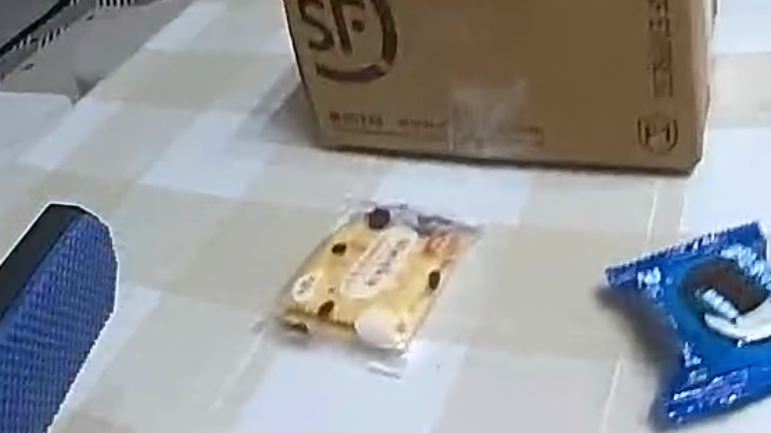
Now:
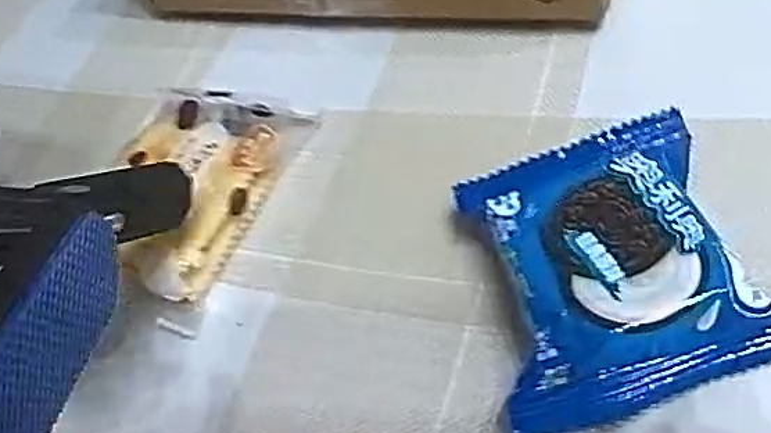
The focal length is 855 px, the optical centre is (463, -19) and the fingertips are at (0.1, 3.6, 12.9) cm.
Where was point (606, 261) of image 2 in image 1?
[725, 305]
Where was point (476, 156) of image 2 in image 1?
[617, 251]
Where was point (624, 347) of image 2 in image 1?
[742, 356]
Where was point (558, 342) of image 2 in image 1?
[699, 353]
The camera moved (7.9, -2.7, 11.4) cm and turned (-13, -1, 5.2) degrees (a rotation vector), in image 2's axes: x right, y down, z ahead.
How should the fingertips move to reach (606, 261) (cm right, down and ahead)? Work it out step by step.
In image 1: (725, 305)
Lens distortion: too large to triangulate
Estimated depth ~ 21.1 cm
Right of the camera ~ 3.7 cm
Down from the camera ~ 7.2 cm
From the fingertips = (right, down, depth) - fingertips = (3.7, 7.2, 21.1) - (0.1, 3.6, 12.9) = (3.6, 3.6, 8.2) cm
Would closing now pinch that exact spot? no
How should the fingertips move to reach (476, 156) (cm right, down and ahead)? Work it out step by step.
In image 1: (617, 251)
Lens distortion: small
Without the rotation = (617, 251) rotated by (13, 1, -5.2) degrees = (640, 35)
Parallax in x = 640 - 476 = 164 px
Pixels from centre = 640 - 463 = 177 px
Depth = (focal length * move right - pixels from centre * move ahead) / parallax = (855 * 7.9 - 177 * 11.4) / 164 = (6754.5 - 2017.8) / 164 = 4736.7 / 164 = 28.9 cm
Right of the camera = (x - centre x) * depth / focal length = (476 - 463) * 28.9 / 855 = 0.4 cm
Down from the camera = (y - centre y) * depth / focal length = (156 - (-19)) * 28.9 / 855 = 5.9 cm
From the fingertips = (right, down, depth) - fingertips = (0.4, 5.9, 28.9) - (0.1, 3.6, 12.9) = (0.3, 2.3, 16.0) cm
Would closing now pinch that exact spot? no
